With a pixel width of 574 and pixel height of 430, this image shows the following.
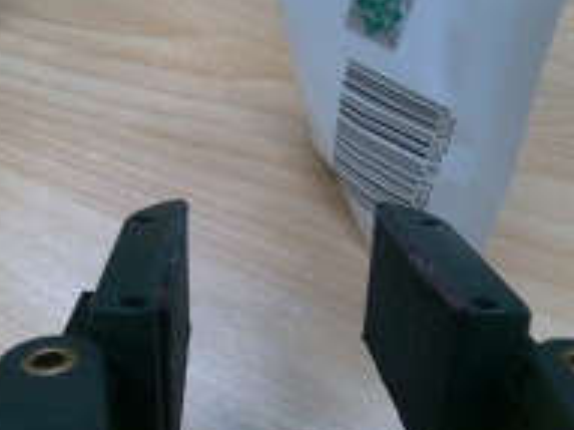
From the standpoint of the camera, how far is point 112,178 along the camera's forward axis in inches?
6.52

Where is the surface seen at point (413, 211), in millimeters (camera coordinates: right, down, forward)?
(19, 0, 100)

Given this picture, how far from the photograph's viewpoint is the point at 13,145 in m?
0.168

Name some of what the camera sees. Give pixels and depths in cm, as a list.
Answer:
- pouch [434, 37]: 12.2 cm

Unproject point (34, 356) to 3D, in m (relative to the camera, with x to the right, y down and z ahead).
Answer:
(-0.027, 0.015, 0.068)

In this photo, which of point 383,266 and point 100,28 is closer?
point 383,266

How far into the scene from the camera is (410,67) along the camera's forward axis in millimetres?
127

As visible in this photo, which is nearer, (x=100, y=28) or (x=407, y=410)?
(x=407, y=410)

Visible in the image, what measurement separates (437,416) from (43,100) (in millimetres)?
147

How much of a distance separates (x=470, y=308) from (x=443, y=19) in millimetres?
65

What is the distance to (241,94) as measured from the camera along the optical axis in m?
0.195

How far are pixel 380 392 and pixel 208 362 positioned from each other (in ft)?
0.117

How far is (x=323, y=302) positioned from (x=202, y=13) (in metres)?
0.120

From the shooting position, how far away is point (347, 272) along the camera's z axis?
0.156m

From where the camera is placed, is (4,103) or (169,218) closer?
(169,218)

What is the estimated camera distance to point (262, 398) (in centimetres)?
13.1

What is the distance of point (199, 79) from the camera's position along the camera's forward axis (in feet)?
0.648

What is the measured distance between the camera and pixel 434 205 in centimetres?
13.4
